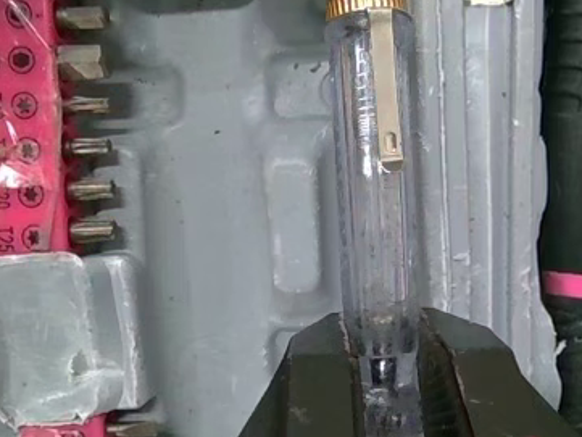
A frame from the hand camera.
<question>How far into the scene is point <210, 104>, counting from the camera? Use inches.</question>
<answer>4.9in</answer>
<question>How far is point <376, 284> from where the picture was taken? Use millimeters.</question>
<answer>100mm</answer>
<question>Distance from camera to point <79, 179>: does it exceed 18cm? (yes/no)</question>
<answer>no</answer>
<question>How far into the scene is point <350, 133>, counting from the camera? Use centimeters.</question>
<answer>10.1cm</answer>
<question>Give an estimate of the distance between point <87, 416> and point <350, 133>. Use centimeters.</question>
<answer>7.1cm</answer>
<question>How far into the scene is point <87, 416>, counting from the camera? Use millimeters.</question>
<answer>116mm</answer>
